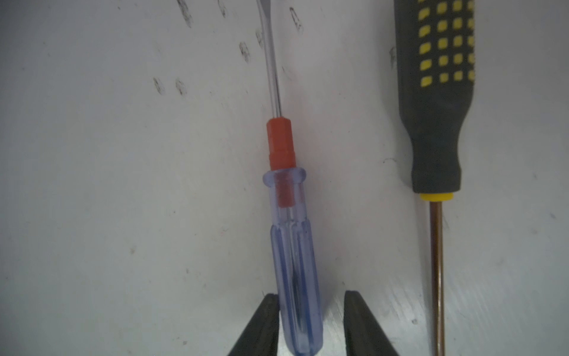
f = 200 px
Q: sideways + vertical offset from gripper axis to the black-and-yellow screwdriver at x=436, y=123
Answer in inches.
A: Move the gripper 2.0in to the right and 2.9in up.
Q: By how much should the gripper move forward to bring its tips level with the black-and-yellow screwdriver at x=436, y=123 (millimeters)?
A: Around 22mm to go.
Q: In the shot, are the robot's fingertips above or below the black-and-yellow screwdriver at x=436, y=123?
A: The robot's fingertips appear below the black-and-yellow screwdriver at x=436, y=123 in the shot.
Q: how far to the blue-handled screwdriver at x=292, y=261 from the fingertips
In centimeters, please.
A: Around 2.1cm, I'd say.
